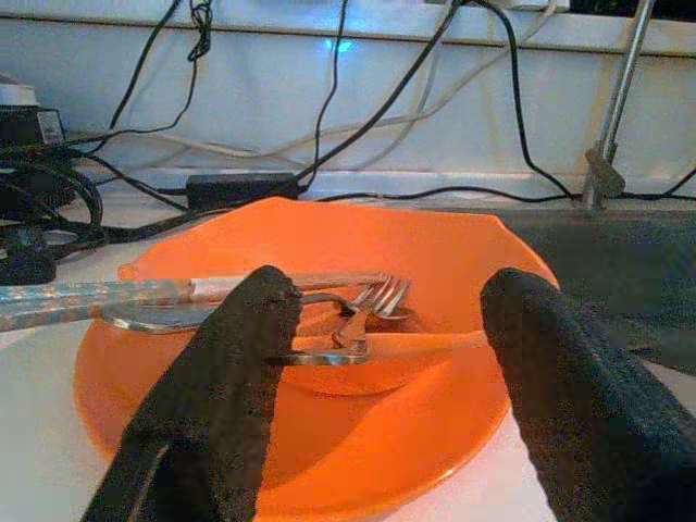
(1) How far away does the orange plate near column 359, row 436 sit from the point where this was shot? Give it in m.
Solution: 0.179
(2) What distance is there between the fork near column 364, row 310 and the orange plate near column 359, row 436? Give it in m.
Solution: 0.073
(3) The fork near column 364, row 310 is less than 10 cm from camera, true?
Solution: no
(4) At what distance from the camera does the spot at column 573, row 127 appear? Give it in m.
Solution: 0.594
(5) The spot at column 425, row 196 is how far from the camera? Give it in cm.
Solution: 58.8
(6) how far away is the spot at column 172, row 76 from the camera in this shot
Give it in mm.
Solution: 510
